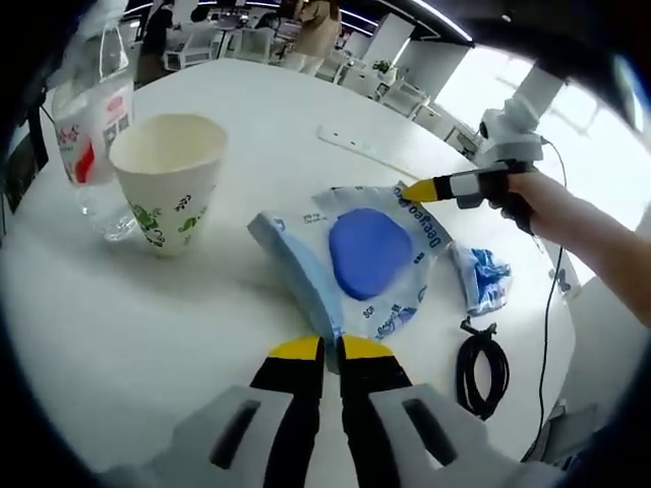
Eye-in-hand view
### At what distance from the camera does the blue packet at (368, 254) appear? Report lengths in centimeters.
17.4 centimeters.

### Please determine how far apart the blue packet at (368, 254) and the paper cup at (171, 179) are. Report lengths in centimeters.
14.9 centimeters.

### Is the paper cup at (171, 179) less than 6 centimeters from the camera?
No.

### What's the camera's distance to point (165, 286)? Report lengths in centimeters.
11.1 centimeters.

### What's the distance to point (306, 176) from the camera position? Report lengths in centimeters.
23.7 centimeters.

### Tell me how far it is between point (488, 295) and point (264, 295). Report lengths in centimeters.
29.0 centimeters.

